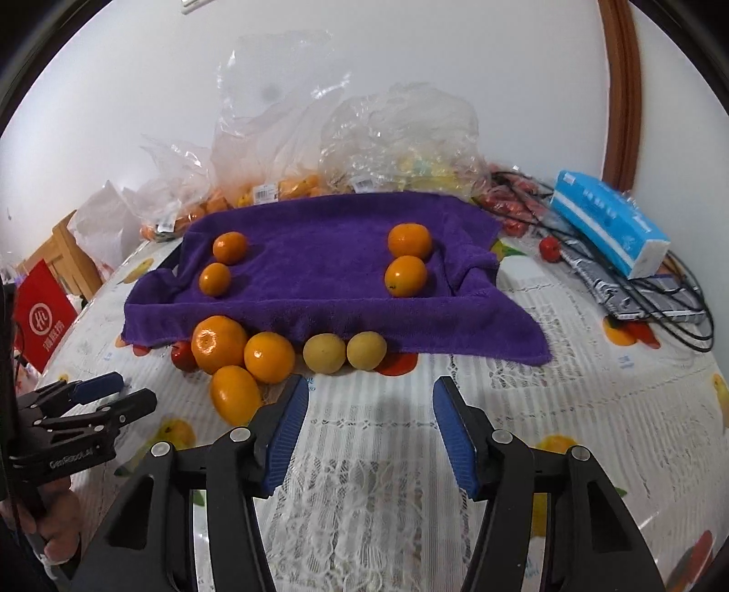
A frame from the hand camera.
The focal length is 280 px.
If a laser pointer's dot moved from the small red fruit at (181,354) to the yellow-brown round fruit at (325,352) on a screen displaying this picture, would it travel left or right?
Right.
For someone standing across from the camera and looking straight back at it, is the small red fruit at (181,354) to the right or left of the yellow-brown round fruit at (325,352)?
Right.
